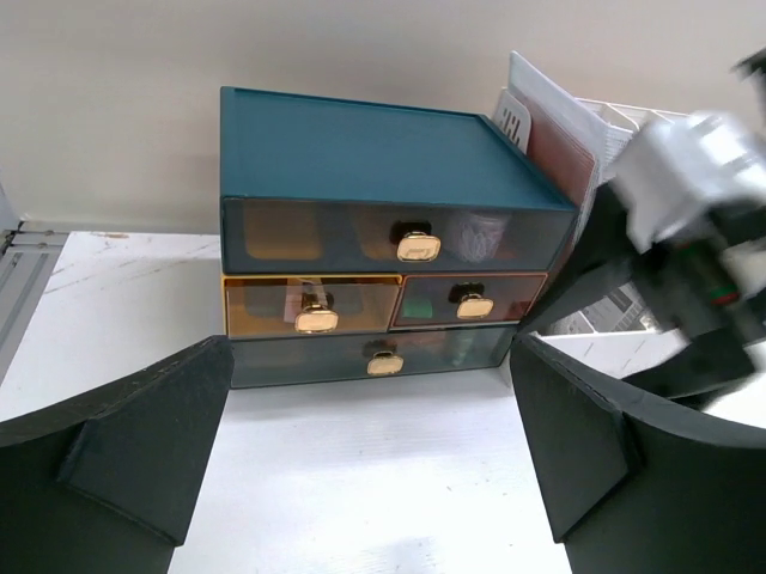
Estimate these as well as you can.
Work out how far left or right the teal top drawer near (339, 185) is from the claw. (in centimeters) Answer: left by 3.3 cm
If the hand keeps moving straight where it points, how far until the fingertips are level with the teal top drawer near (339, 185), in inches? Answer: approximately 9.2 in
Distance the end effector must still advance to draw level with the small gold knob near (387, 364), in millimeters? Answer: approximately 176 mm
